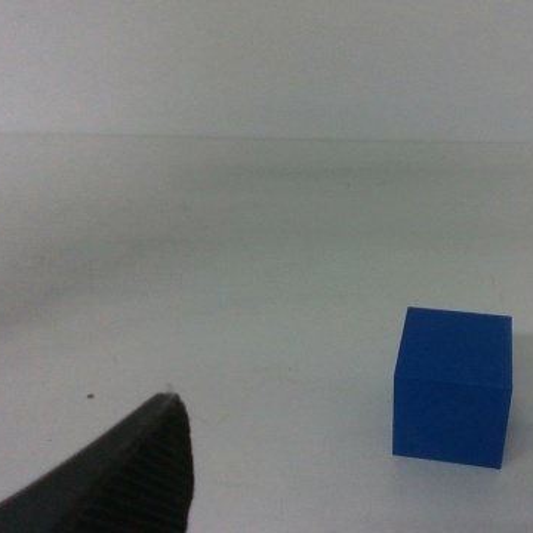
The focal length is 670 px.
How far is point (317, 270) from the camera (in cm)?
44.6
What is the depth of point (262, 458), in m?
0.313
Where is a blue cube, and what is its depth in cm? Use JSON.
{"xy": [450, 387], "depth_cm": 27.9}
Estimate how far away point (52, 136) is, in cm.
62.0
